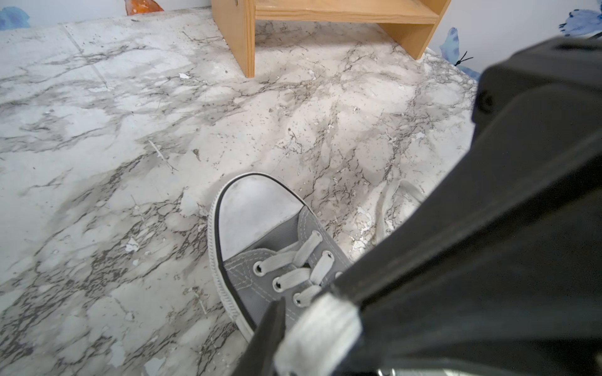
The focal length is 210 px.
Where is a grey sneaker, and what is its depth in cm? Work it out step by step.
Position in the image: (274, 255)
Endpoints: (217, 287), (313, 214)
Size in the image = sqrt((313 - 217)^2 + (287 - 214)^2) = 121 px
Actual size ≈ 8.3 cm
Depth = focal length * actual size / size in the image = 210 * 8.3 / 121 = 14.4 cm
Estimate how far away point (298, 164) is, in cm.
23.7
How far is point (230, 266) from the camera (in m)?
0.14
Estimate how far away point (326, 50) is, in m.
0.38
